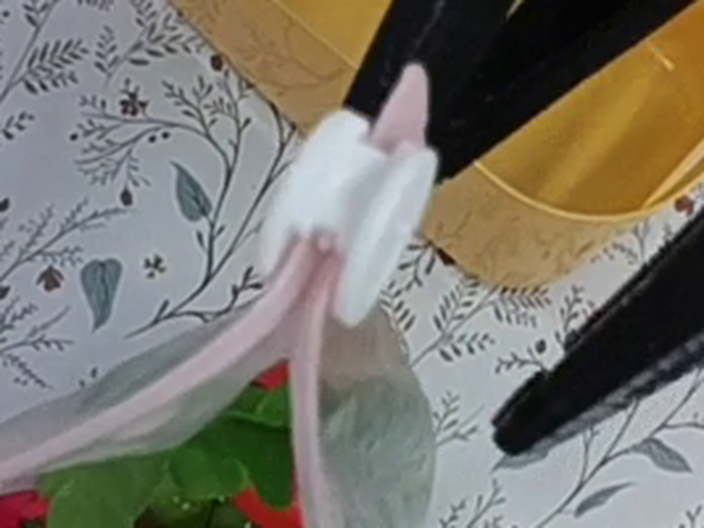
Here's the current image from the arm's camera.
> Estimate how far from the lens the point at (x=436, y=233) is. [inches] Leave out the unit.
15
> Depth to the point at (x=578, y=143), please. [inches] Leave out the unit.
17
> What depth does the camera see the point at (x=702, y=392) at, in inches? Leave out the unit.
16
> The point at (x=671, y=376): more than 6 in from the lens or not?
No
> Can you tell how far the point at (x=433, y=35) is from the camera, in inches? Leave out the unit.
4
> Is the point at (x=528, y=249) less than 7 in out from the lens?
No
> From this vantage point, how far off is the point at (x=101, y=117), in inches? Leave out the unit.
17
